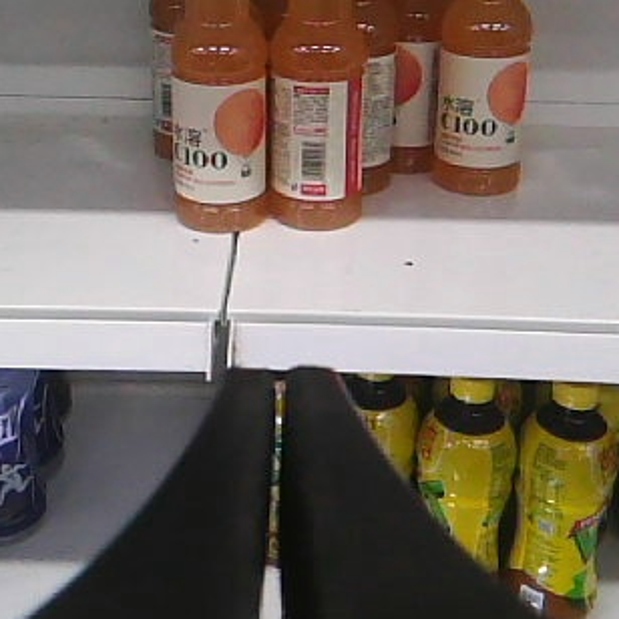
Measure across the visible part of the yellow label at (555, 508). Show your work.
Actual size ≈ 5.3 cm
Edges: (521, 505), (601, 514)
Size in the image = √((601 - 521)² + (514 - 505)²) = 81 px
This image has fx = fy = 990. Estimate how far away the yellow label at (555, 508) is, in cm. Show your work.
Distance from the camera = focal length × actual size / size in the image = 990 × 5.3 / 81 = 64.8 cm
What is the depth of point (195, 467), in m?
0.092
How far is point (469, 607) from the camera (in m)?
0.070
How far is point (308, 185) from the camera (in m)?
0.654
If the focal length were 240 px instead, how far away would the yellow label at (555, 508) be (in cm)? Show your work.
Distance from the camera = focal length × actual size / size in the image = 240 × 5.3 / 81 = 15.7 cm
